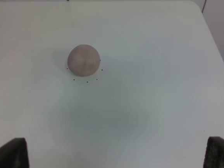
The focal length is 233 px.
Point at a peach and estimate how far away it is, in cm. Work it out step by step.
Position in the image: (84, 59)
Edges: (67, 60), (100, 60)
Span in pixels = 100 - 67 = 33 px
True span: about 7.0 cm
Depth = focal length * true span / span in pixels = 233 * 7.0 / 33 = 49.4 cm
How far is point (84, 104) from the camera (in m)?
0.454
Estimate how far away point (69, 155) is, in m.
0.388
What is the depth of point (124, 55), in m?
0.544
